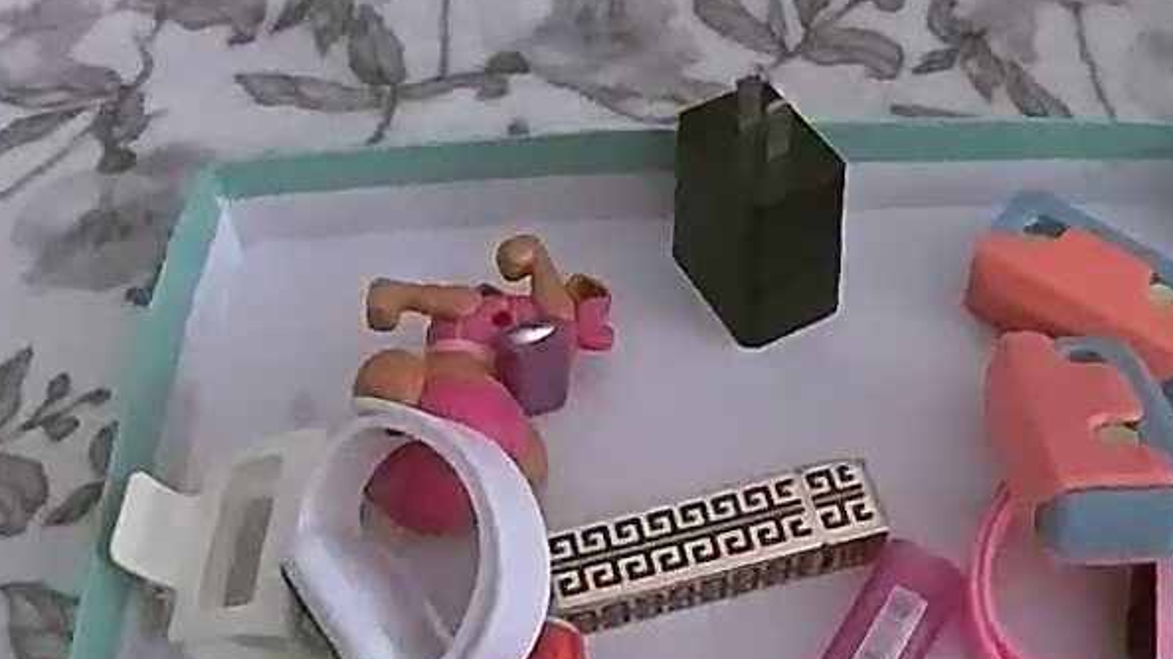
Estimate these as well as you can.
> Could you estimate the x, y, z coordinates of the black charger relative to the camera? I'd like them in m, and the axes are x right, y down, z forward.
(0.035, -0.035, 0.274)
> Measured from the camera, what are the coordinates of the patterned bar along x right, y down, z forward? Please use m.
(0.023, 0.040, 0.252)
